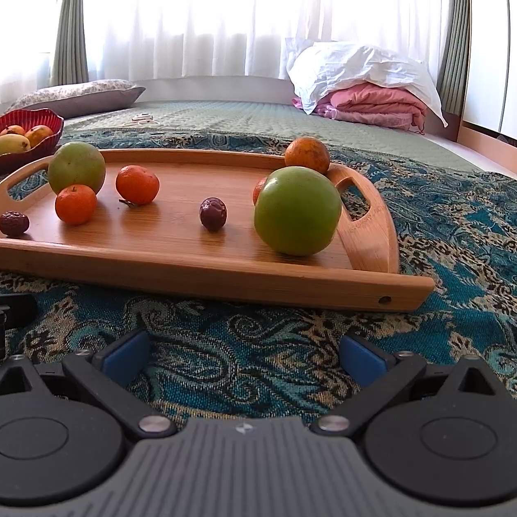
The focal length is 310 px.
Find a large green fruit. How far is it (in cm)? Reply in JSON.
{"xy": [75, 167], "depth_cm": 22.9}
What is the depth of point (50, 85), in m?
1.27
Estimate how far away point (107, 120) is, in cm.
89.2
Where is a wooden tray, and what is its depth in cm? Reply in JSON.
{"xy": [175, 273], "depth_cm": 16.4}
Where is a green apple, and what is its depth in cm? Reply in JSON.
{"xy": [297, 211], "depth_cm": 17.9}
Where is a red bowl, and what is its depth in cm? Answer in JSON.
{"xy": [9, 158], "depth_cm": 38.1}
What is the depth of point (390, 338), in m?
0.15
